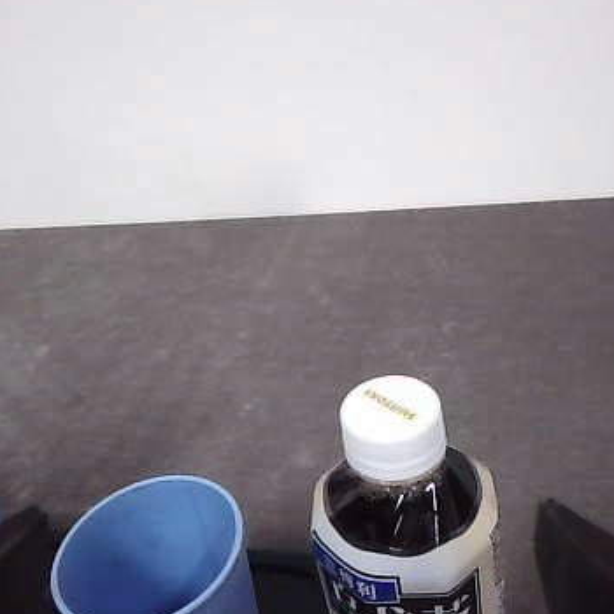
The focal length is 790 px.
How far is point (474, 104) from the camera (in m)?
0.690
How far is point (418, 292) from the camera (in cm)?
64.9
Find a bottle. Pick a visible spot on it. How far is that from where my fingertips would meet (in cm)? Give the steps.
Where the fingertips would meet: pixel (297, 529), depth ~ 12.3 cm
Bottle: pixel (404, 513), depth ~ 23.4 cm
Ahead = object depth - fingertip depth = 23.4 - 12.3 = 11.1 cm
Right of the fingertips ~ 3.3 cm
Down from the fingertips ~ 2.2 cm
Total distance = sqrt(ahead**2 + right**2 + down**2) = sqrt(11.1**2 + 3.3**2 + 2.2**2) = 11.8 cm
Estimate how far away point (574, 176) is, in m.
0.710
